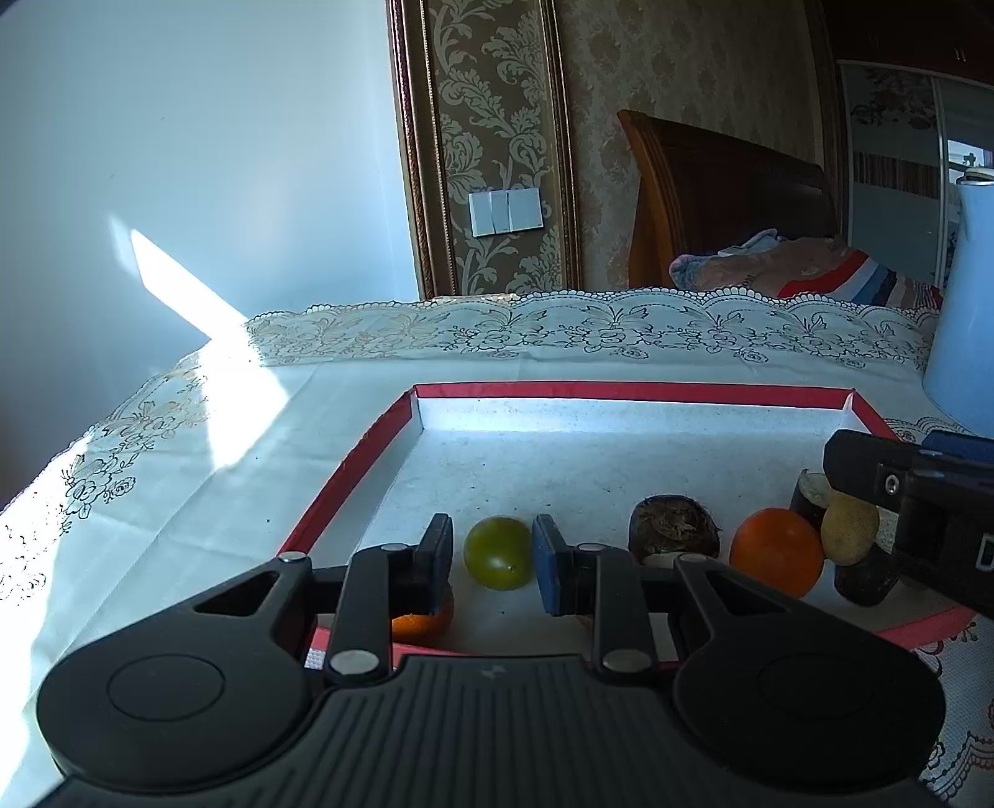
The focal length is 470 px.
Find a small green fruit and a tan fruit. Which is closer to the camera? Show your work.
Small green fruit: at (497, 554), depth ≈ 18.4 cm
Tan fruit: at (850, 529), depth ≈ 14.2 cm
Depths: 14.2 < 18.4
Answer: tan fruit
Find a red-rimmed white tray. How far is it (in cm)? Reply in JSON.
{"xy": [622, 393], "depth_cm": 29.2}
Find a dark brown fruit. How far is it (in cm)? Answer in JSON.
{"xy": [674, 529], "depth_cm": 18.5}
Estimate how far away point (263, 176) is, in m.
0.679
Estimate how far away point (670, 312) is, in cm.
51.3
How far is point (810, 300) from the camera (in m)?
0.515
